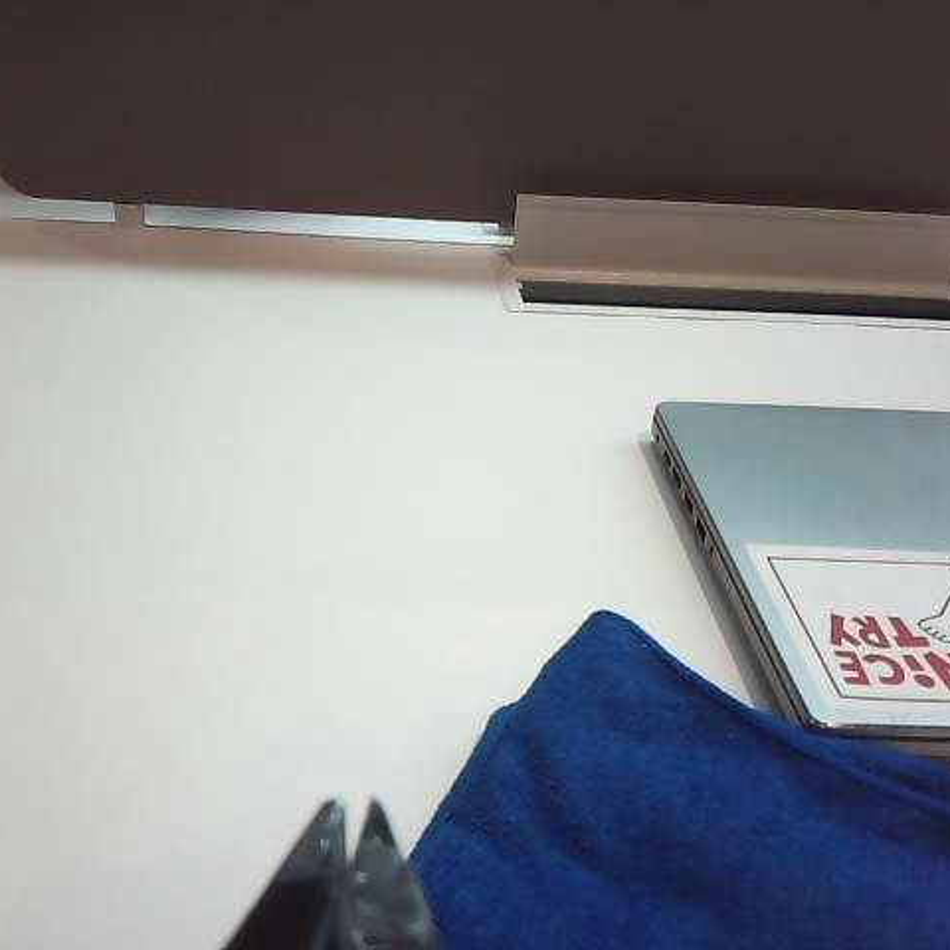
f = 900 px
> Determine if the end effector, advanced 5.5 inches along its pointing direction, would still be short of the soft royal-blue microfibre rag @ column 721, row 834. Yes or no?
no
> How far in front of the tool tip does the glossy paper-like sticker @ column 909, row 630 sit along the approach axis, ignoring sideways offset in inches? Reply in plain English.
The axial distance from the jaws to the glossy paper-like sticker @ column 909, row 630 is 7.7 inches.
> Which side would I find the thin silver-grey laptop @ column 879, row 557 on relative to my fingers, left or right? Reply in plain English.
Measured against the claw, the thin silver-grey laptop @ column 879, row 557 lies right.
> Does the soft royal-blue microfibre rag @ column 721, row 834 appear on the left or right relative to the tool tip? Reply in plain English.
Measured against the claw, the soft royal-blue microfibre rag @ column 721, row 834 lies right.
> What left-right shift would put the TCP in line with the glossy paper-like sticker @ column 909, row 630 in inches? Reply in plain English.
Relative to the jaws, the side-to-side position of the glossy paper-like sticker @ column 909, row 630 is 7.0 inches to the right.
